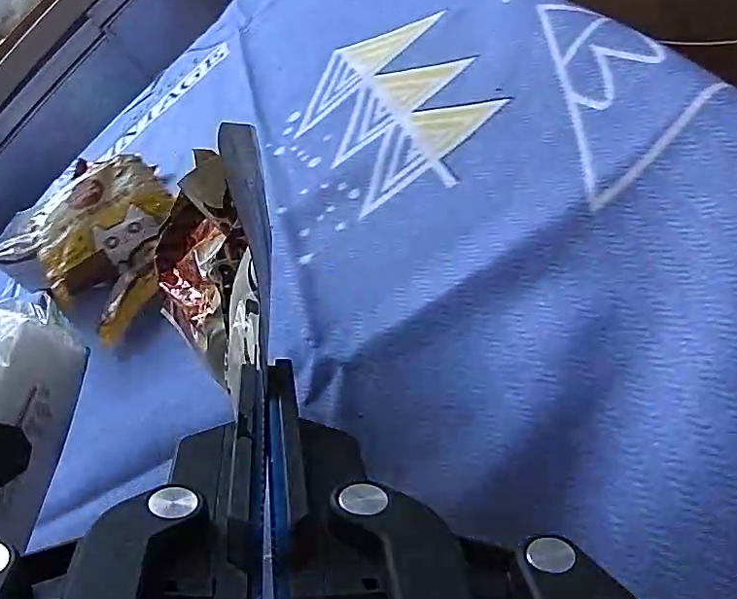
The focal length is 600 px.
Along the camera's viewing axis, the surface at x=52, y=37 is 0.690 m out.
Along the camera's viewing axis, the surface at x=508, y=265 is 0.179 m out.
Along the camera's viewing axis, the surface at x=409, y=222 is 0.213 m out.
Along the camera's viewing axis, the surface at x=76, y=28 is 0.705 m out.
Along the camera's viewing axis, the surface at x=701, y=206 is 0.145 m out.
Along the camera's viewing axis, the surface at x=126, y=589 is 0.062 m out.
